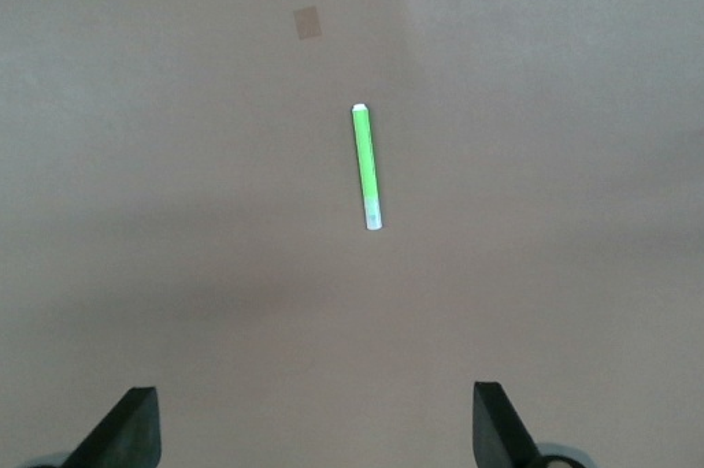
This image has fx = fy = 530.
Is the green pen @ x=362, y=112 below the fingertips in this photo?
No.

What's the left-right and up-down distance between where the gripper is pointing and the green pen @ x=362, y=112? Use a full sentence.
Before approaching the green pen @ x=362, y=112, the arm must first move 2.0 cm to the right and 11.1 cm up.

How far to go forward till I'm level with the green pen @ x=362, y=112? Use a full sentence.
Moving straight along its axis, the tool tip reaches the level of the green pen @ x=362, y=112 after 39.6 cm.

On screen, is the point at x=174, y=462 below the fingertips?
Yes.

